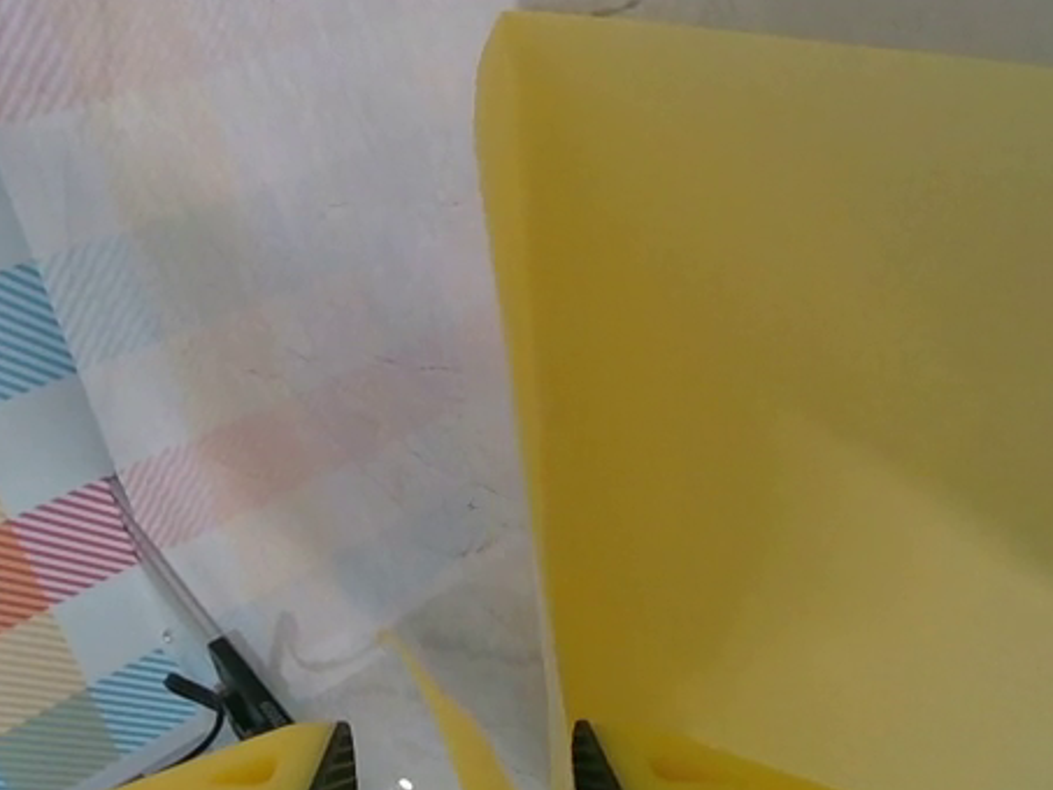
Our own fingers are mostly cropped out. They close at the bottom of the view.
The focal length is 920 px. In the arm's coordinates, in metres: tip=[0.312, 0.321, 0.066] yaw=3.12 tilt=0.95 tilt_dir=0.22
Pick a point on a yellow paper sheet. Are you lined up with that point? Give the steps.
Yellow paper sheet: at (854, 310)
Spot straight below the gripper: (775, 552)
Error right in the image ≈ 0.001 m
Error up in the image ≈ 0.036 m
Image right, in the arm's axes = (cos(yaw), sin(yaw)) = (cos(3.12), sin(3.12)) = (-1.000, 0.022)
Image up, in the arm's axes = (-sin(yaw), cos(yaw)) = (-0.022, -1.000)
Move = error right × image right + error up × image up = 0.001 × (-1.000, 0.022) + 0.036 × (-0.022, -1.000) = (-0.002, -0.036) m
Target = tip + move = (0.312, 0.321) + (-0.002, -0.036) = (0.310, 0.285) m
Length of the move = √((-0.002)² + (-0.036)²) = 0.036 m
Lined up (within 0.02 m)? 0.036 ≥ 0.02, so no
